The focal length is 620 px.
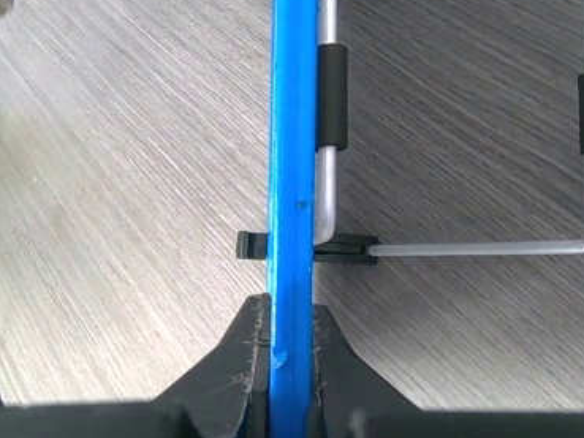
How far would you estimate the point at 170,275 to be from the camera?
376 mm

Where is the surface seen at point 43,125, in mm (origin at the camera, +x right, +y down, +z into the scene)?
(-196, -73, 493)

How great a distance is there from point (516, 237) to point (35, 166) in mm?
396

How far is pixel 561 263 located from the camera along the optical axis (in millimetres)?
225

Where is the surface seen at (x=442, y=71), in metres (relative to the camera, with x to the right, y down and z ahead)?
(0.064, -0.062, 0.263)

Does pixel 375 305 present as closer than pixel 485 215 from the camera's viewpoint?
No

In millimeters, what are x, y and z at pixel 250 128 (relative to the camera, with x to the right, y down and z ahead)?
(-22, -48, 338)

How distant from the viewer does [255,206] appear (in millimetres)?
331

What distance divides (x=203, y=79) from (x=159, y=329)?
0.153 metres

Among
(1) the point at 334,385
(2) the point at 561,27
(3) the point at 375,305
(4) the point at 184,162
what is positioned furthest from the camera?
(4) the point at 184,162

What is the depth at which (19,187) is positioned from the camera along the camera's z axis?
0.515 meters

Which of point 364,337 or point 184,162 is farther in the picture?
point 184,162

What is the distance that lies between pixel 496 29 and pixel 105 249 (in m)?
0.290

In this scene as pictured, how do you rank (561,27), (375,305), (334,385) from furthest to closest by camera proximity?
(375,305) → (561,27) → (334,385)

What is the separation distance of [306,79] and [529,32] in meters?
0.176

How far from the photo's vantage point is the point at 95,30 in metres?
0.450

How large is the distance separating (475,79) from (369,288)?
10.1 centimetres

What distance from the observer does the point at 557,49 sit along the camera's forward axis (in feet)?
0.758

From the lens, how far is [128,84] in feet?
1.368

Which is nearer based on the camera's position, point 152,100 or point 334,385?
point 334,385

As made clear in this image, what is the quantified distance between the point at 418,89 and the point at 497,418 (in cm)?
24.9

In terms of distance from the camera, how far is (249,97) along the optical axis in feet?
1.116

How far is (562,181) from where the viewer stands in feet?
0.743
